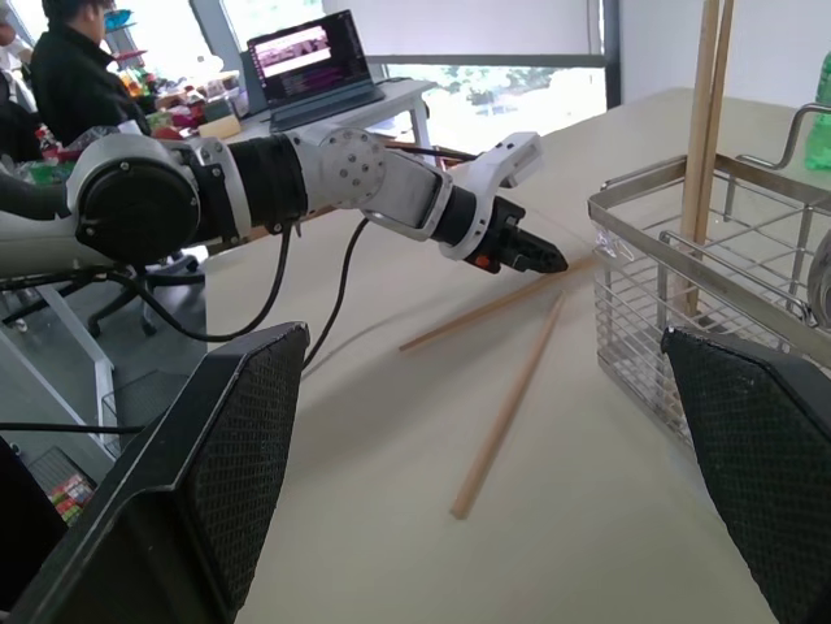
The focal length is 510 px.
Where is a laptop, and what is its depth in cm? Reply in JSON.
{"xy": [313, 70], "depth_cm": 145.3}
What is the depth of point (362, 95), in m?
1.392
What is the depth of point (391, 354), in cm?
44.6
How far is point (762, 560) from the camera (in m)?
0.073
